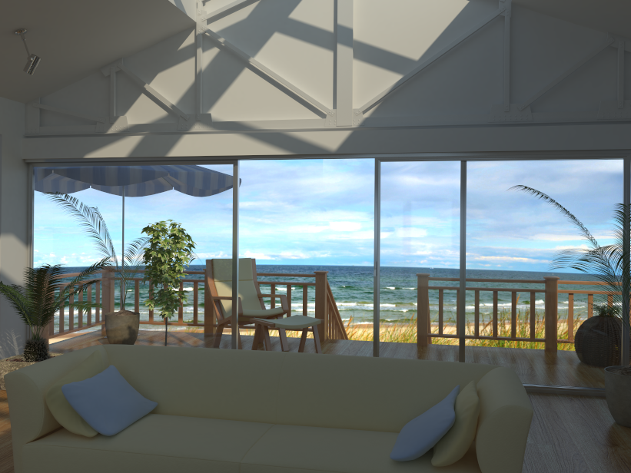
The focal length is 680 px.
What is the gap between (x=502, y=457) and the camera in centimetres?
278

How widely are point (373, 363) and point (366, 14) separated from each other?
3547 millimetres

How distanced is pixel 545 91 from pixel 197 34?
312 centimetres

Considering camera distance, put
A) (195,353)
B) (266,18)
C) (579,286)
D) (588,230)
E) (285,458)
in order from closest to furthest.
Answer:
1. (285,458)
2. (195,353)
3. (588,230)
4. (579,286)
5. (266,18)

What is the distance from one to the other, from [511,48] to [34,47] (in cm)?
400

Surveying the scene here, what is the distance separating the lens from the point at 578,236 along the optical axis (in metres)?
5.66

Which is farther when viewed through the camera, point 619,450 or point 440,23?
point 440,23

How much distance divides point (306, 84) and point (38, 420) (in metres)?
3.88

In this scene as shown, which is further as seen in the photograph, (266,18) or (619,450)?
(266,18)

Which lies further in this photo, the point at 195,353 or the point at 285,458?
the point at 195,353

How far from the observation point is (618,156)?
558 cm

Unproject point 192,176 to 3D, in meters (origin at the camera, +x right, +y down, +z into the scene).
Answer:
(-1.16, -0.56, 6.38)

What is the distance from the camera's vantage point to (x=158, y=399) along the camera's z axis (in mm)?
3729

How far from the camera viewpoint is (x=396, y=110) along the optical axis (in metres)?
5.97

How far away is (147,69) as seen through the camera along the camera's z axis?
21.1 feet

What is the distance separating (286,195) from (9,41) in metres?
7.61

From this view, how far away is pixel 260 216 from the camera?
41.5 ft

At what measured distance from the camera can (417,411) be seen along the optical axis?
3.45 metres

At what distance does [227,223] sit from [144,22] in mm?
1925

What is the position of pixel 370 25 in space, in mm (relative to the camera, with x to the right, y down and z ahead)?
(488, -1864, 6008)

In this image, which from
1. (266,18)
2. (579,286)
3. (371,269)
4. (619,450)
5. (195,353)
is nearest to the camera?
(195,353)

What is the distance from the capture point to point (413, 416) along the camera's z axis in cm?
345

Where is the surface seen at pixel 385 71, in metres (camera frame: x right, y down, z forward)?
(0.61, -1.45, 5.98)
